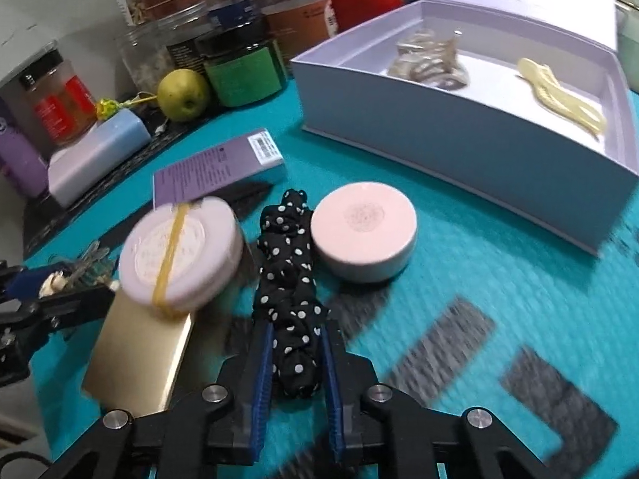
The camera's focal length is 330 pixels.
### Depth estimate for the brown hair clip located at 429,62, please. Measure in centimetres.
Around 21.9 cm.

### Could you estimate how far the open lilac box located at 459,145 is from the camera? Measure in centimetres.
Around 15.6 cm.

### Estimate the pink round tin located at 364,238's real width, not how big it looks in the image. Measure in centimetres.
Around 4.8 cm.

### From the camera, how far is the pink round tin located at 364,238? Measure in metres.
Around 0.142 m.

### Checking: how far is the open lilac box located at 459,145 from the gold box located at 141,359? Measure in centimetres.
Around 18.1 cm.

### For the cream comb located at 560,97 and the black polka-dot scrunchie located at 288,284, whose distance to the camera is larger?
The cream comb.

